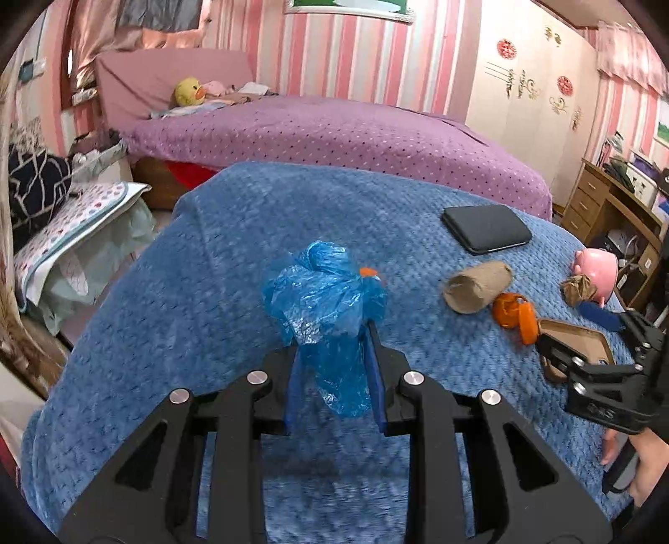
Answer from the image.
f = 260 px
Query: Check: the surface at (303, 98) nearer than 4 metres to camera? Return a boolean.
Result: True
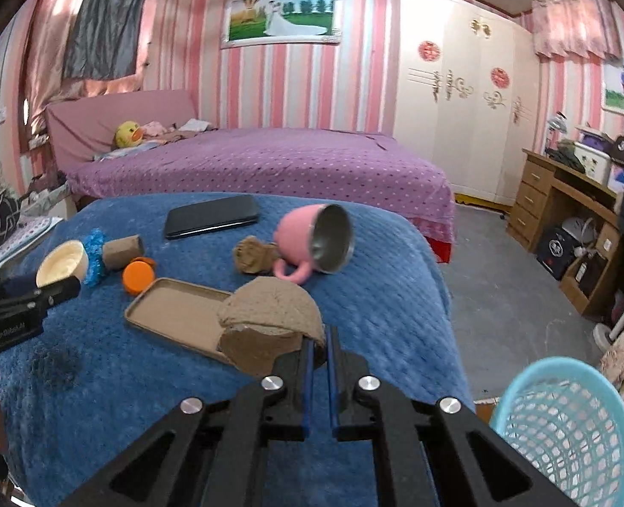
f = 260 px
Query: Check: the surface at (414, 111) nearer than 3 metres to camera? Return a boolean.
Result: True
